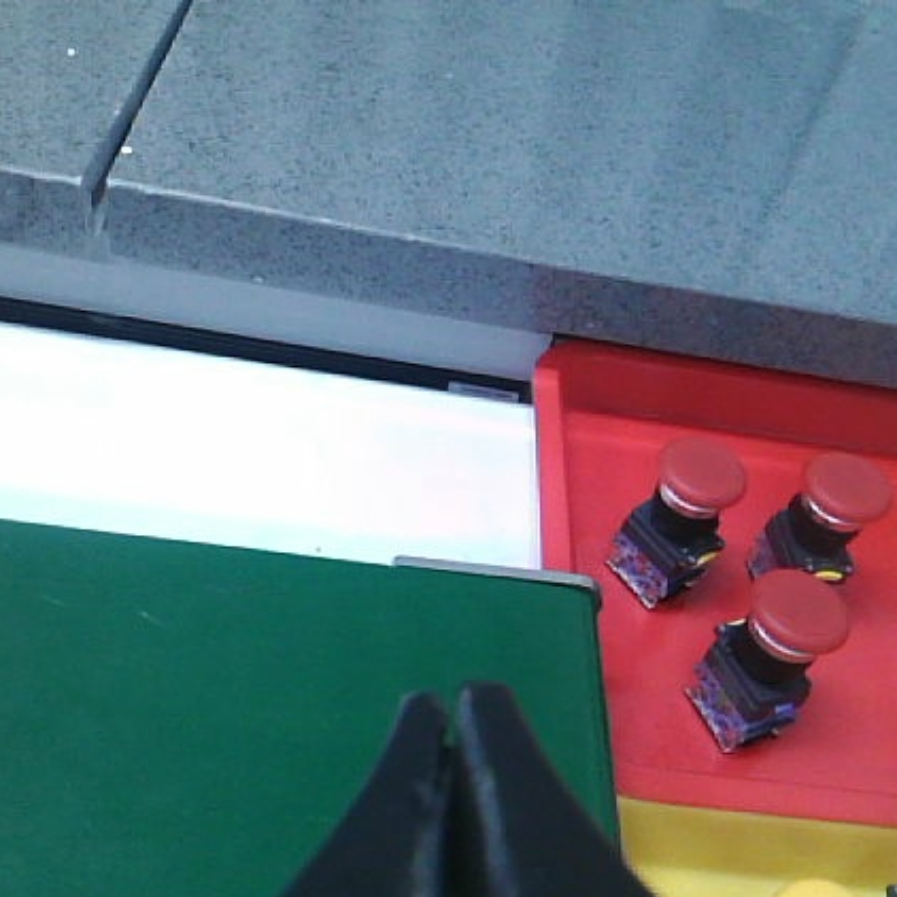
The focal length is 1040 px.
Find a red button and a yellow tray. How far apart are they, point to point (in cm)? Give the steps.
Red button: pixel (798, 621), depth ≈ 38.4 cm
Yellow tray: pixel (713, 866), depth ≈ 39.3 cm
Gap across the image ≈ 9.7 cm
Depth gap = 39.3 - 38.4 = 0.9 cm
Straight-line distance = sqrt(gap across the image^2 + depth gap^2) = sqrt(9.7^2 + 0.9^2) = 9.7 cm
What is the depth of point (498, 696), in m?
0.109
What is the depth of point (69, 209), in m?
0.466
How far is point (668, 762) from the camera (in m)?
0.423
